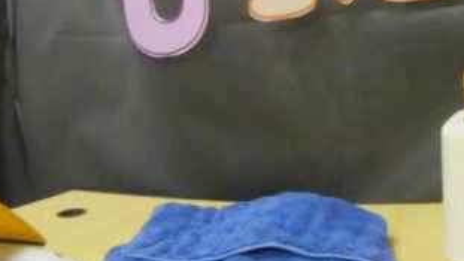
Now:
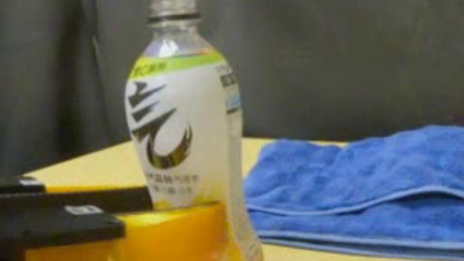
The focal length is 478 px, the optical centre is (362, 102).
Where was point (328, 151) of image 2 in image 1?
[207, 212]
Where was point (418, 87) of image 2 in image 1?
[293, 152]
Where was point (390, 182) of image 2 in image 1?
[241, 239]
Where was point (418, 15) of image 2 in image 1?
[291, 90]
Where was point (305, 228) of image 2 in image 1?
out of view
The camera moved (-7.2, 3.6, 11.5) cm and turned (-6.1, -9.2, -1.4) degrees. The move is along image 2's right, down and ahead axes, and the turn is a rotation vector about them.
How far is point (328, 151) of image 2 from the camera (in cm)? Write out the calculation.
Match in image 1: (207, 212)
Lens distortion: too large to triangulate
Depth by eye ~ 52.1 cm
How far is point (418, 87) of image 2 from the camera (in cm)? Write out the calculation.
Match in image 1: (293, 152)
Lens distortion: too large to triangulate
Depth by eye ~ 72.1 cm
